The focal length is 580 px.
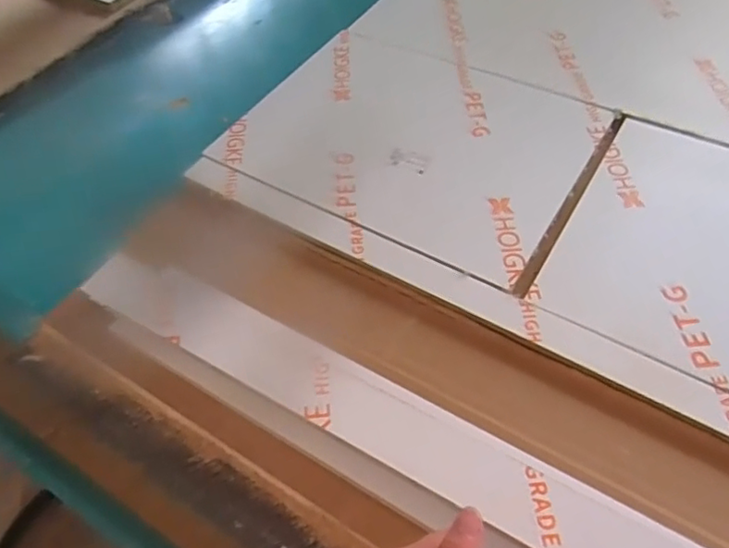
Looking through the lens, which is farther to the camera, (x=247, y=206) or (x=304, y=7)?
(x=304, y=7)

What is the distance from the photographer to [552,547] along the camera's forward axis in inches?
17.50

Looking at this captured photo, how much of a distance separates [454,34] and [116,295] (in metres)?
0.65

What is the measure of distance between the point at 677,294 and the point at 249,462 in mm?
465

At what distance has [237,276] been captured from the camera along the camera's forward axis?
0.66 metres

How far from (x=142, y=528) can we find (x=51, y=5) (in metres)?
0.97

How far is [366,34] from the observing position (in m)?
0.93

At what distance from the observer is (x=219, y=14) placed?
3.745 feet

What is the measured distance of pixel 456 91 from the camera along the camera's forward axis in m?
0.83

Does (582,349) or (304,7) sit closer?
(582,349)

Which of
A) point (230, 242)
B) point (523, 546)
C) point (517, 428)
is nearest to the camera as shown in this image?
point (523, 546)

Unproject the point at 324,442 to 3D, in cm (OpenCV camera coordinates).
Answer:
(-3.6, 14.9, 51.4)

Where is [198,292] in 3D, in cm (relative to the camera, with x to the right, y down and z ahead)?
(-18.2, 2.1, 63.5)

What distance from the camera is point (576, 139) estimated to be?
759 mm

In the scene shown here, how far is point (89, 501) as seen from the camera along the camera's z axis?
66.1 centimetres

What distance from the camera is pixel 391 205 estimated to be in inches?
27.61

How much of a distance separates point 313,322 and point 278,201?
0.577ft

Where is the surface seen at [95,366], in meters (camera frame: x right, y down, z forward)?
(-0.287, 0.098, 0.619)

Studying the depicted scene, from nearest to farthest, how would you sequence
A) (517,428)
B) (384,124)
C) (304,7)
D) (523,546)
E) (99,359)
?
1. (523,546)
2. (517,428)
3. (99,359)
4. (384,124)
5. (304,7)

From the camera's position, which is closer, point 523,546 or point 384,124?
point 523,546

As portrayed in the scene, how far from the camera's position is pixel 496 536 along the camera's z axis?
1.501 feet

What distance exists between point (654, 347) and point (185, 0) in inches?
41.43

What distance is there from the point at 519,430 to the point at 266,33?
885mm
